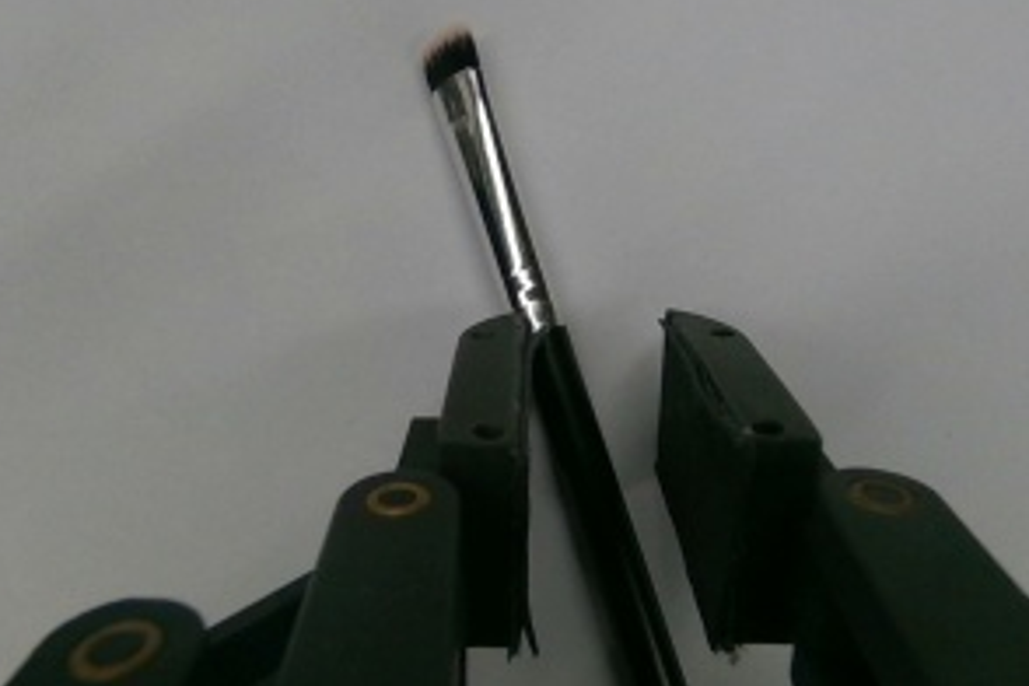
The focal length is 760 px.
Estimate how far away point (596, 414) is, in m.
0.106
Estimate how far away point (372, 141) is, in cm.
11.8
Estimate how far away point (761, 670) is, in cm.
10.7
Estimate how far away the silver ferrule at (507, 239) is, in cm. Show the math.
True span ≈ 4.3 cm
Endpoints: (452, 74), (538, 329)
Span in the image = √((538 - 452)² + (329 - 74)²) = 269 px
Distance = focal length · true span / span in the image = 760 · 4.3 / 269 = 12.1 cm
